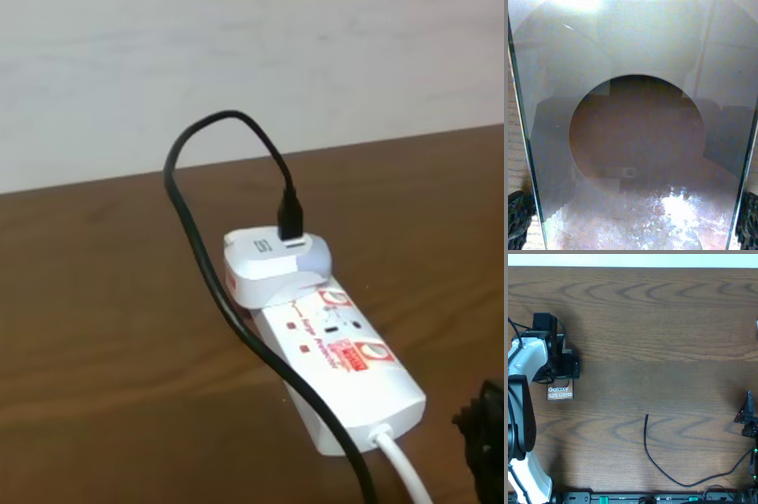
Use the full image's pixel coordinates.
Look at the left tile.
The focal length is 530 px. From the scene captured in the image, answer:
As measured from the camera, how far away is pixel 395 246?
0.456 m

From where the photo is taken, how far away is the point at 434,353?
349 millimetres

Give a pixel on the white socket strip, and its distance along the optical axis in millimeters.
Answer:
[344, 352], 319 millimeters

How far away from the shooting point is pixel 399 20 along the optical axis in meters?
0.608

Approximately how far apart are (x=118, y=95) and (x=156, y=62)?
0.174 ft

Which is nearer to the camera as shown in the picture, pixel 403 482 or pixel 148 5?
pixel 403 482

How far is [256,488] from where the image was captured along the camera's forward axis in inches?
10.52

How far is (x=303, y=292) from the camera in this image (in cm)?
36.2

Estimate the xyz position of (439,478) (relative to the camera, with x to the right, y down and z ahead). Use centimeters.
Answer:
(9.1, 11.2, 27.4)

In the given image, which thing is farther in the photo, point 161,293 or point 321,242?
point 161,293

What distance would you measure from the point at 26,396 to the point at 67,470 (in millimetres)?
66

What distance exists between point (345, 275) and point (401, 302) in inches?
1.88

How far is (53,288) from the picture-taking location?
1.363 feet

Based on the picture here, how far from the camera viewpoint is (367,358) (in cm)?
31.4

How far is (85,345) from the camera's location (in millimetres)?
357

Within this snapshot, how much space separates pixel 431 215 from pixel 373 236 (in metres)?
0.065

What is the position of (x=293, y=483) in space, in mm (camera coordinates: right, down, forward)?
(20, 115, 269)

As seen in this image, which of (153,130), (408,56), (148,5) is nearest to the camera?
(148,5)
